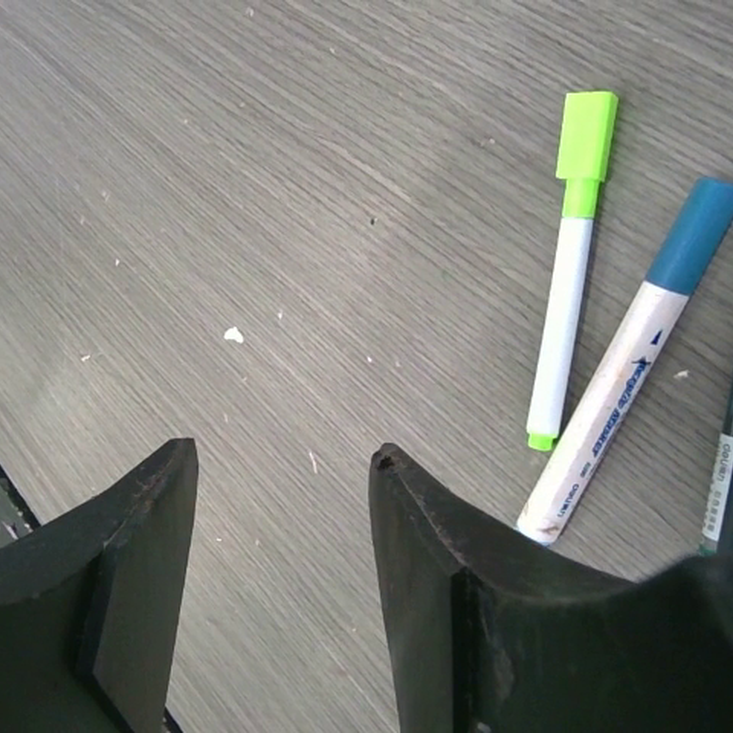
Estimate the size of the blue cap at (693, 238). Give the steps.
Actual size ≈ 3.1 cm
Edge pixels: (666, 290), (724, 182)
Size in the image = √((724 - 666)² + (290 - 182)²) = 123 px
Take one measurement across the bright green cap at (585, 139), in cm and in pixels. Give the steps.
Actual size ≈ 3.5 cm
Edge pixels: (575, 217), (592, 91)
Size in the image = √((592 - 575)² + (217 - 91)²) = 127 px
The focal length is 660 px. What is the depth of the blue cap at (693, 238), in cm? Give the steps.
Distance from the camera = focal length × actual size / size in the image = 660 × 3.1 / 123 = 16.6 cm
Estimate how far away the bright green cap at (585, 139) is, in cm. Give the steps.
Distance from the camera = focal length × actual size / size in the image = 660 × 3.5 / 127 = 18.2 cm
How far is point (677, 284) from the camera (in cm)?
18.0
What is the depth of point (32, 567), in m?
0.08
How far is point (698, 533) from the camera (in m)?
0.19
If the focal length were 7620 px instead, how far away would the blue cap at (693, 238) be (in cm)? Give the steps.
Distance from the camera = focal length × actual size / size in the image = 7620 × 3.1 / 123 = 192.0 cm
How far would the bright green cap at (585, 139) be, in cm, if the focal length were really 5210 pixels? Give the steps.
Distance from the camera = focal length × actual size / size in the image = 5210 × 3.5 / 127 = 143.6 cm
